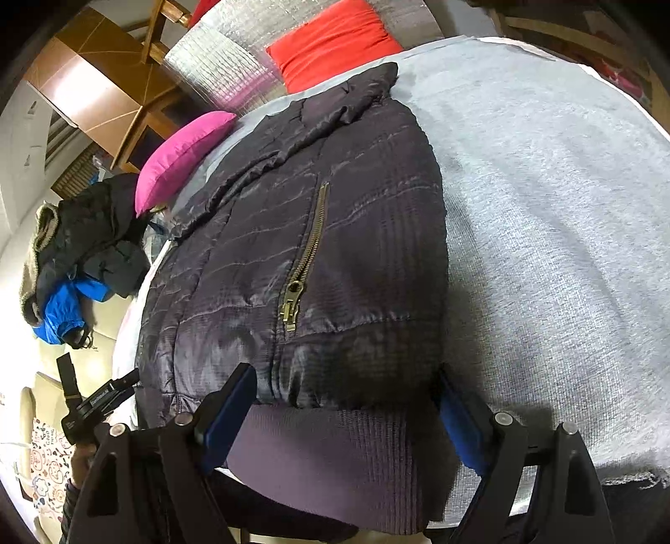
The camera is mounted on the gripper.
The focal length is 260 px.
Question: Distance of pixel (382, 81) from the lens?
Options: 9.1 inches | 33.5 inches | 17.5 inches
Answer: 9.1 inches

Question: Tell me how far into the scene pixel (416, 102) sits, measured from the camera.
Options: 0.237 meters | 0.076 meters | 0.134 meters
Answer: 0.237 meters

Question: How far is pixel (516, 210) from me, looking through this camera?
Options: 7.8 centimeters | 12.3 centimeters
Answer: 12.3 centimeters

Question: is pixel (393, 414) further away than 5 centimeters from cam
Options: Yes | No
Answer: Yes

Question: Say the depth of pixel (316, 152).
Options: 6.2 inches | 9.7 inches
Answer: 9.7 inches

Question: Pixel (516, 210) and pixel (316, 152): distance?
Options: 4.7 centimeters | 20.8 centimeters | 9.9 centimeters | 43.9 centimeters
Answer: 20.8 centimeters

